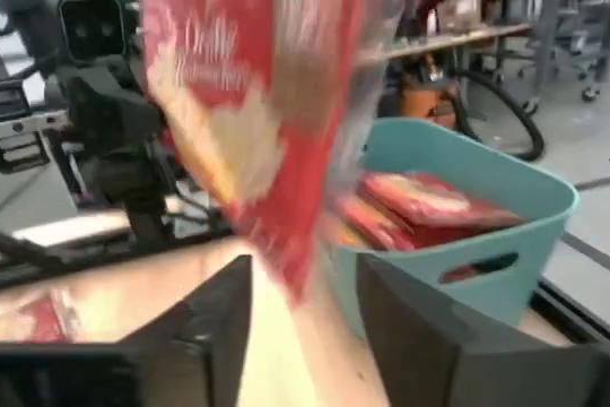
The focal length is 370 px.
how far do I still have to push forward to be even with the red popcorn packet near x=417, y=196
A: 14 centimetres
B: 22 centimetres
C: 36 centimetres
B
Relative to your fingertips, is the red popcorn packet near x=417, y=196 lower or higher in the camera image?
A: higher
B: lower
A
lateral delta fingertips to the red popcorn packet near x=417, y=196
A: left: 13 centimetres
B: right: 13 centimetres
B
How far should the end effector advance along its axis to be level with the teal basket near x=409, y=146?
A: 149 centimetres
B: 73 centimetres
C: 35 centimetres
C
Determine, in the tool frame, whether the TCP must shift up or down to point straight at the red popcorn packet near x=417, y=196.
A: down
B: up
A
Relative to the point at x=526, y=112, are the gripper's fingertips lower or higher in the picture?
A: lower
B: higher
A
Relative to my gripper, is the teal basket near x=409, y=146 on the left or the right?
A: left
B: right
B
